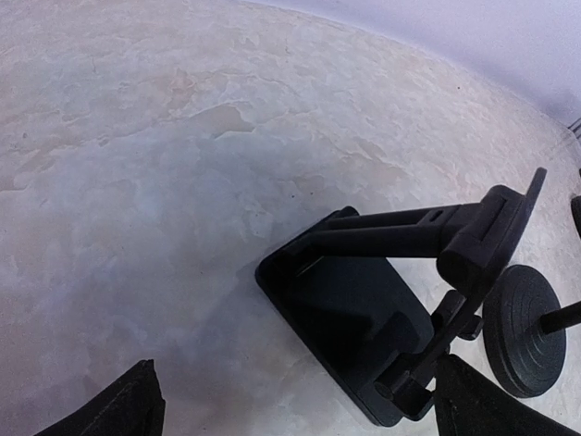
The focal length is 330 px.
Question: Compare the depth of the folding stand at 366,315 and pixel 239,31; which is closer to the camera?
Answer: The folding stand at 366,315

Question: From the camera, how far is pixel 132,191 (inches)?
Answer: About 6.6 inches

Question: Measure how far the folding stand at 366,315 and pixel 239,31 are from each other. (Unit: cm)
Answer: About 26.1 centimeters

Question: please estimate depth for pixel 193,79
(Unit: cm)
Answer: About 22.0 centimeters

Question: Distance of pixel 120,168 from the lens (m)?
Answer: About 0.170 meters

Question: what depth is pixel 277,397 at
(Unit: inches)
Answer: About 5.6 inches

